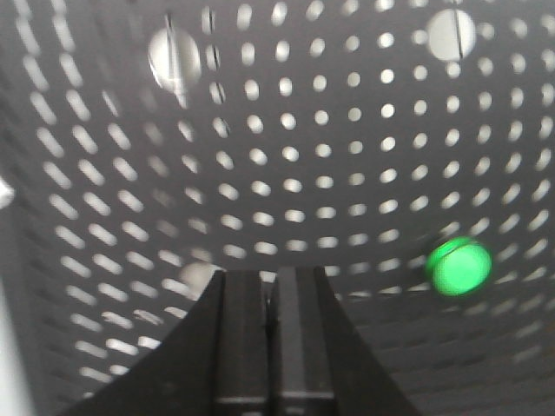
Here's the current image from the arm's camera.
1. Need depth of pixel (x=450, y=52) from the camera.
20.0 centimetres.
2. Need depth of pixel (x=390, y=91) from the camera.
20.3 centimetres.
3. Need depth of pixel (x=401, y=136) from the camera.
20.9 centimetres.
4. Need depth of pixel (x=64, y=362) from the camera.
23.3 centimetres.
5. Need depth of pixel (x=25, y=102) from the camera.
19.7 centimetres.
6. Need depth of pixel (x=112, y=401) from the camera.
6.2 centimetres.
